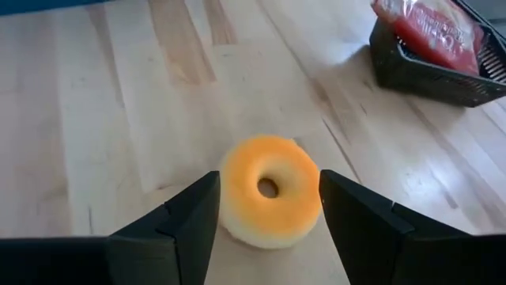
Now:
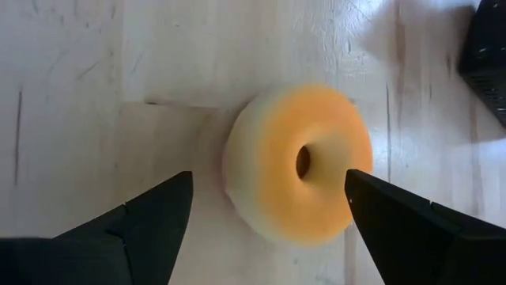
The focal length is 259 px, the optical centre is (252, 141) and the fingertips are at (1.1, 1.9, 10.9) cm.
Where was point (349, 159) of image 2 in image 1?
[297, 173]
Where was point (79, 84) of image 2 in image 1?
[118, 192]
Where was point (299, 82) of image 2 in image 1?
[245, 139]
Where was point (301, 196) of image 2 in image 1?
[268, 206]
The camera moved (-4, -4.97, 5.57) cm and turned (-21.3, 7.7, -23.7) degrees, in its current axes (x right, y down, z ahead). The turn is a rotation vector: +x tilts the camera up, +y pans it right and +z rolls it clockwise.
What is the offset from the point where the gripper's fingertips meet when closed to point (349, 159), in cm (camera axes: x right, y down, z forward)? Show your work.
In image 1: (297, 173)
Lens distortion: small
Corrected for the turn = (297, 173) rotated by (21.3, -7.7, 23.7) degrees = (266, 87)
Parallax in x = 266 - 349 = -83 px
Pixels from centre = 266 - 252 = 14 px
Depth = (focal length * move right - pixels from centre * move ahead) / parallax = (259 * (-4) - 14 * 5.57) / (-83) = (-1036 - 77.98) / (-83) = -1113.98 / (-83) = 13.4 cm
Right of the camera = (x - centre x) * depth / focal length = (349 - 252) * 13.4 / 259 = 5.0 cm
Down from the camera = (y - centre y) * depth / focal length = (159 - 141) * 13.4 / 259 = 0.9 cm
Offset = (right, down, depth) - fingertips = (5.0, 0.9, 13.4) - (1.1, 1.9, 10.9) = (3.9, -1.0, 2.5) cm
Would closing now pinch that exact spot? no
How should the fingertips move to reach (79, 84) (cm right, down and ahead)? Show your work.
In image 1: (118, 192)
Lens distortion: small
Corrected for the turn = (118, 192) rotated by (21.3, -7.7, 23.7) degrees = (75, 23)
Parallax in y = 23 - 84 = -61 px
Pixels from centre = 23 - 141 = -118 px
Depth = (focal length * move down - pixels from centre * move ahead) / parallax = (259 * (-4.97) - (-118) * 5.57) / (-61) = (-1287.23 - (-657.26)) / (-61) = -629.97 / (-61) = 10.3 cm
Right of the camera = (x - centre x) * depth / focal length = (79 - 252) * 10.3 / 259 = -6.9 cm
Down from the camera = (y - centre y) * depth / focal length = (84 - 141) * 10.3 / 259 = -2.3 cm
Offset = (right, down, depth) - fingertips = (-6.9, -2.3, 10.3) - (1.1, 1.9, 10.9) = (-8.0, -4.2, -0.6) cm
Would closing now pinch that exact spot? no
